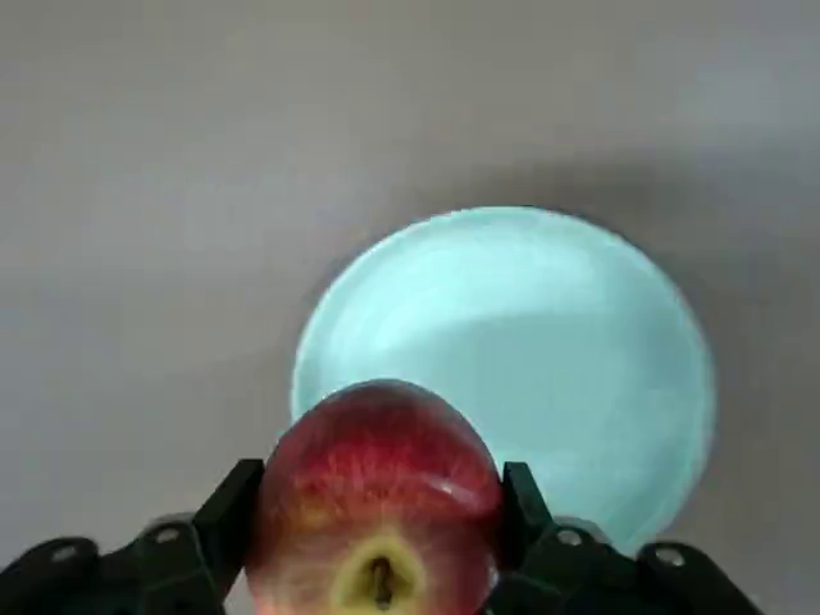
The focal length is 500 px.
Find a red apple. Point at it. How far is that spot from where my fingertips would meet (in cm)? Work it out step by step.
Where the fingertips would meet: at (385, 476), depth ≈ 15.6 cm
Red apple: at (378, 506), depth ≈ 11.4 cm
Ahead = object depth - fingertip depth = 11.4 - 15.6 = -4.2 cm
Right of the fingertips ≈ 0.1 cm
Down from the fingertips ≈ -0.6 cm
Distance = √(ahead² + right² + down²) = √((-4.2)² + 0.1² + (-0.6)²) = 4.2 cm
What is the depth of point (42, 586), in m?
0.087
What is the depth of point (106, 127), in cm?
25.1
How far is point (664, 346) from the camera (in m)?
0.235
